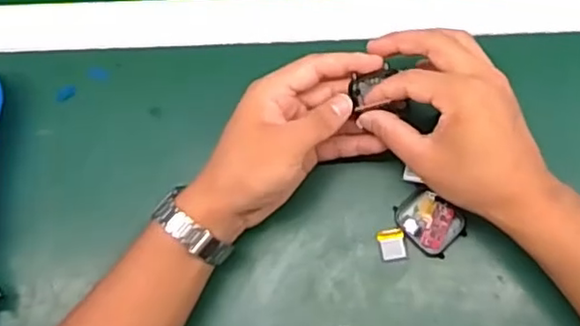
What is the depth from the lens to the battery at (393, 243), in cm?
45.0
